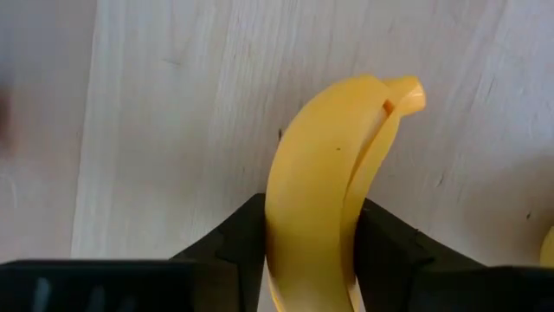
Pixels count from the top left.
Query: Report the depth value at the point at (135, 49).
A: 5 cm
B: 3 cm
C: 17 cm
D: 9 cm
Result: D
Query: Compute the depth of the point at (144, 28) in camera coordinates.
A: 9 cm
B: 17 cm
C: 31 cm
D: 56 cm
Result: A
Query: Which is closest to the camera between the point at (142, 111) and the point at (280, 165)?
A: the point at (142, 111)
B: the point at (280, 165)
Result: B
